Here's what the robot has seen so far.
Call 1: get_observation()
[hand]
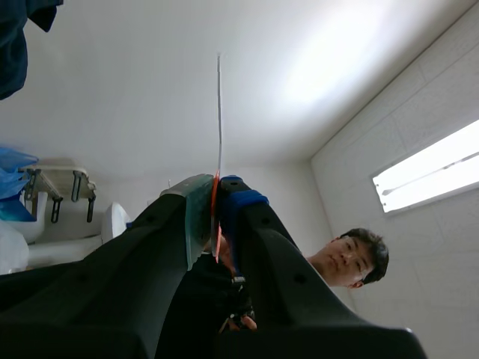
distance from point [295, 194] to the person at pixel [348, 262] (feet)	6.2
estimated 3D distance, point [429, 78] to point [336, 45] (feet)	1.9
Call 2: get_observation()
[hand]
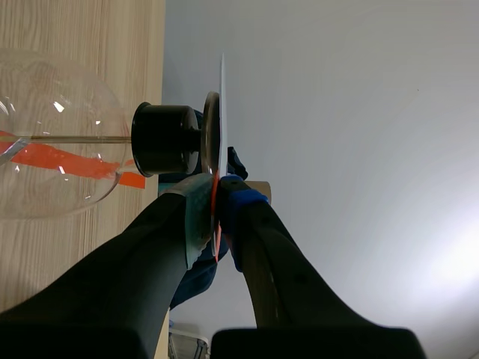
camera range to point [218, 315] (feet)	6.0
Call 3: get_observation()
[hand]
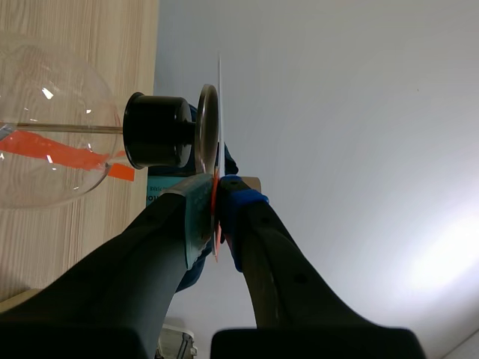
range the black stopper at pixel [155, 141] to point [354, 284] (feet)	5.7
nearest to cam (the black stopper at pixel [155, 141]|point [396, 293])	black stopper at pixel [155, 141]
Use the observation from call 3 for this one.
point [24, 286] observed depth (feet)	0.8
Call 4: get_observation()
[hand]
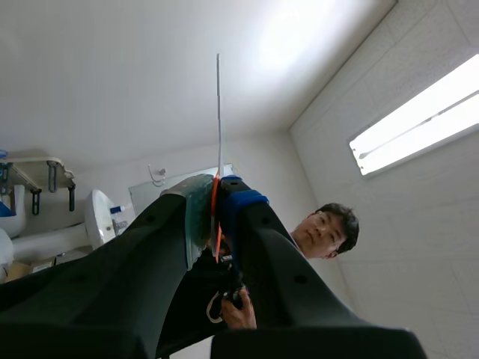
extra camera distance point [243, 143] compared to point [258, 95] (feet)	2.2
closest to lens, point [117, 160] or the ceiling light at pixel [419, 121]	ceiling light at pixel [419, 121]
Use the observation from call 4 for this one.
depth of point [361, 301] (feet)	7.9
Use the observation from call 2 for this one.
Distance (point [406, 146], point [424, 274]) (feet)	2.7
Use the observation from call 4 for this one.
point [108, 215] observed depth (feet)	7.3
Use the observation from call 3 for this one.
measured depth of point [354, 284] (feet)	5.3
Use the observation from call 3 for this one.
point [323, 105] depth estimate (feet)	3.3
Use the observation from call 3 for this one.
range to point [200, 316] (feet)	6.3
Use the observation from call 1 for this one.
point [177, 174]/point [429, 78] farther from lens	point [177, 174]
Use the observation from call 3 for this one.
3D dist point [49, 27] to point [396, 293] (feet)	6.4
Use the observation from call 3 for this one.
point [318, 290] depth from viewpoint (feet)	0.2
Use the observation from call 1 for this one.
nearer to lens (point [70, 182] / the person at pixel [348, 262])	person at pixel [348, 262]
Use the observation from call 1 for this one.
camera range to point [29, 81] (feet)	3.9
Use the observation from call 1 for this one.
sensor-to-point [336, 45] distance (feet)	4.6
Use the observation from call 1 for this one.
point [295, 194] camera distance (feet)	8.8
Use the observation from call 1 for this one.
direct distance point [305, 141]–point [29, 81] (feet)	6.0
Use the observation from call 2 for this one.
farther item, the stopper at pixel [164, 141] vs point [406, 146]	point [406, 146]
